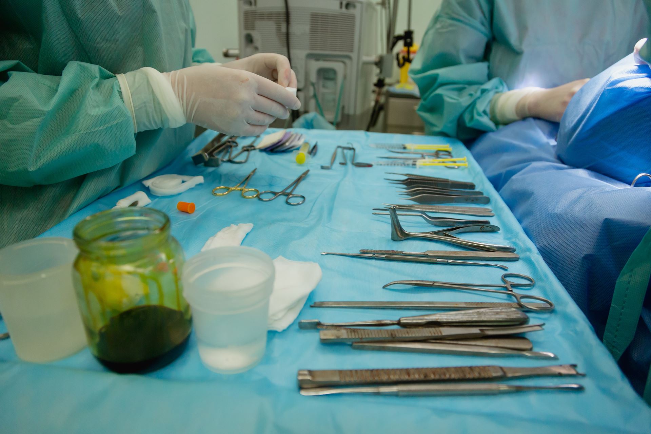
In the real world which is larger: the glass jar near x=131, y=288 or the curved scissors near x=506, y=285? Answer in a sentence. When sizing up the glass jar near x=131, y=288 and the curved scissors near x=506, y=285, the larger one is the curved scissors.
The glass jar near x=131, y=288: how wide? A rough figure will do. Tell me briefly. Width-wise, the glass jar near x=131, y=288 comes in at 6cm.
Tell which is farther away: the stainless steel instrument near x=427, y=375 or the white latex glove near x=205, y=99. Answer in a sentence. Between the white latex glove near x=205, y=99 and the stainless steel instrument near x=427, y=375, the one that lies farther from the camera is the white latex glove.
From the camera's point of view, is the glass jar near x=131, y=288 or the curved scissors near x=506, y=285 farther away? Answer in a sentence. In terms of distance to the camera, between the curved scissors near x=506, y=285 and the glass jar near x=131, y=288 the larger belongs to the curved scissors.
